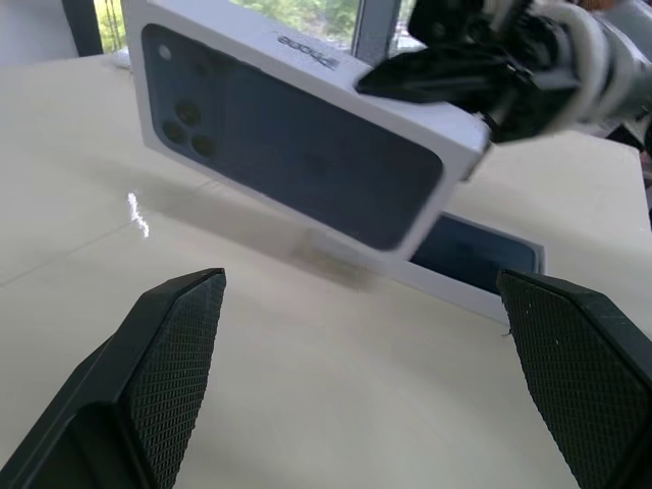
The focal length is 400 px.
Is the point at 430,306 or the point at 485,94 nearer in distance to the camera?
the point at 485,94

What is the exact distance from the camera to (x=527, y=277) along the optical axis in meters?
0.092

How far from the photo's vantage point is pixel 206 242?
28.2cm

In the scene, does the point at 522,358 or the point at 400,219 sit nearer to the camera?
the point at 522,358

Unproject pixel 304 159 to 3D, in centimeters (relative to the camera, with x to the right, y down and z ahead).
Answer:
(-1.1, -4.6, 21.1)

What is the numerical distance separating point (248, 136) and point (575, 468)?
19.6cm

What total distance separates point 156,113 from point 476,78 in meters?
0.175

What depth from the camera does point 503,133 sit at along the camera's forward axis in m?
0.207

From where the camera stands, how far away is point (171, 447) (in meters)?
0.070

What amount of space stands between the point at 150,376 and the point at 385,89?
0.158m

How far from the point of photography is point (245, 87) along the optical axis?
0.197 m

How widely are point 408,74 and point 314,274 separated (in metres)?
0.143

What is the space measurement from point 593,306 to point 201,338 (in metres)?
0.077

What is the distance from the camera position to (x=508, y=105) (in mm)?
195

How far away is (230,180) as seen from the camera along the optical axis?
249mm

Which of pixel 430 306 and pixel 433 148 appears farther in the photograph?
pixel 430 306

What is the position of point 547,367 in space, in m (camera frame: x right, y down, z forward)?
(0.045, 0.024, 0.080)

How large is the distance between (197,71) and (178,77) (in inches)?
0.54

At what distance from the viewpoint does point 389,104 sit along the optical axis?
0.595ft

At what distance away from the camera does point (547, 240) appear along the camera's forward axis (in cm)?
35.0

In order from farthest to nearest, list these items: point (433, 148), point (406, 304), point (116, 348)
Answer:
point (406, 304), point (433, 148), point (116, 348)

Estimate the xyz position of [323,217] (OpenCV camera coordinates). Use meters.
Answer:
(-0.001, -0.017, 0.241)

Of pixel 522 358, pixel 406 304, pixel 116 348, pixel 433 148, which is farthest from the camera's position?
pixel 406 304
